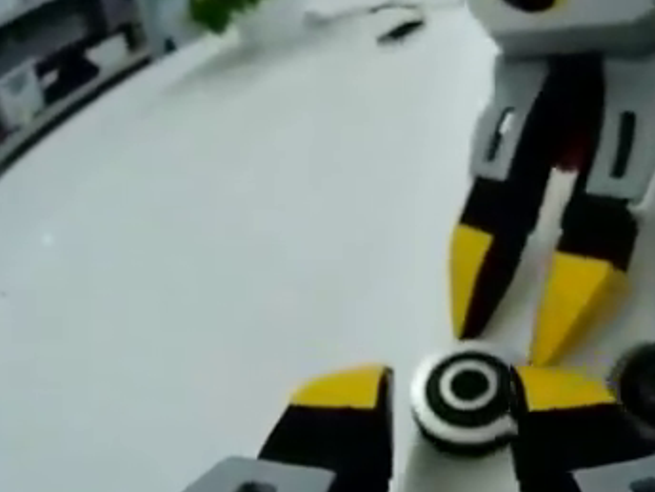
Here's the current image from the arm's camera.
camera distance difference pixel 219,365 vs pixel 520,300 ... 2.6 centimetres
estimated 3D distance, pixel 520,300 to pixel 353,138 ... 20.8 centimetres
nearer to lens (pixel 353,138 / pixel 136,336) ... pixel 136,336
